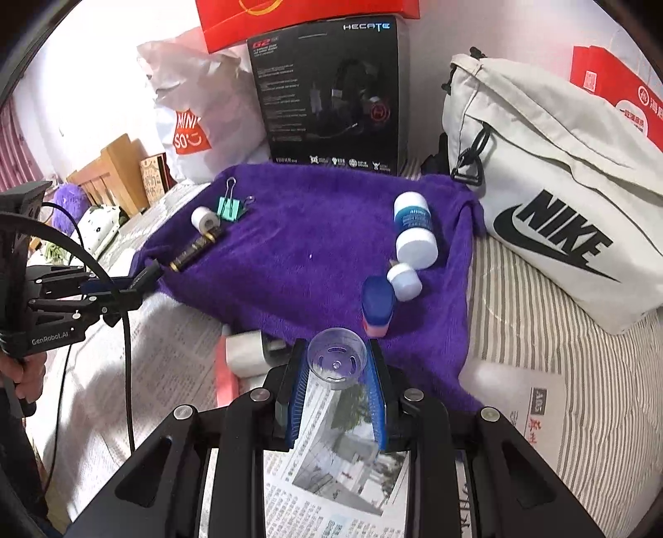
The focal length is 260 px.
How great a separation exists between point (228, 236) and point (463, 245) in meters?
0.249

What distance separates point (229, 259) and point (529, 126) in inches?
13.02

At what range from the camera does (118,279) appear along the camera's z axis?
0.171m

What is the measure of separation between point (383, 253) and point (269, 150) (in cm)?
29.6

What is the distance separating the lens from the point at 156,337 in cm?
20.2

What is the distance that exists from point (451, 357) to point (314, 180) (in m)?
0.261

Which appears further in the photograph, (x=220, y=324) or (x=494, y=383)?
(x=220, y=324)

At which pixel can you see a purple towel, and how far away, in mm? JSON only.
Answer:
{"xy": [314, 252], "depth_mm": 245}

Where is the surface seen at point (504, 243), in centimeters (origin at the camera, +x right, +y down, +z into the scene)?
(17.9, -4.3, 22.9)

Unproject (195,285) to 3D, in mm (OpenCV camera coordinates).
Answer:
(-118, 2, 189)

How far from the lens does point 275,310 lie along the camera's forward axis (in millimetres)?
206

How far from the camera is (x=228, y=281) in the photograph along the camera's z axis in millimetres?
232

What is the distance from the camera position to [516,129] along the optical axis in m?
0.158

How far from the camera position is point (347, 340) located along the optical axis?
0.425 feet

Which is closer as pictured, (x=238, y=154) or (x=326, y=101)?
(x=326, y=101)

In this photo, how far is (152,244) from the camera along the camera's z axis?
0.244 metres

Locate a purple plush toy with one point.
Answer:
[71, 199]

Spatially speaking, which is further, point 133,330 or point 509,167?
point 133,330

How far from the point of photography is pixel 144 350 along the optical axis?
193 millimetres
